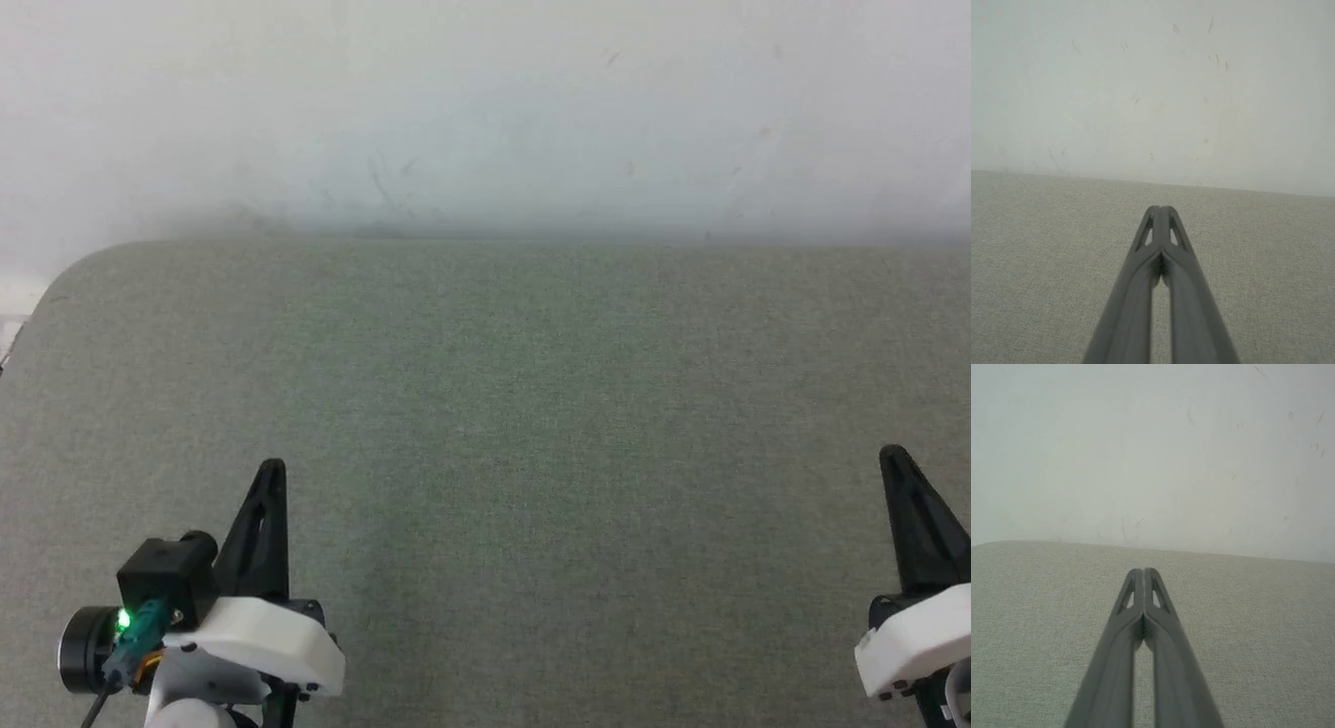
Where along the depth axis is the surface at (1107, 166), counting from the camera?
That's 63.8 cm.

Which one is closer up, the surface at (1027, 75) or the surface at (1205, 77)?
Looks like the surface at (1205, 77).

The surface at (1317, 146) is how far from the camera?
That's 50.5 cm.

Can you tell me which is farther away, the surface at (1115, 186) or the surface at (1068, 79)?
The surface at (1068, 79) is deeper.

What depth does the camera see the surface at (1183, 113) at?
Its depth is about 52.7 cm.

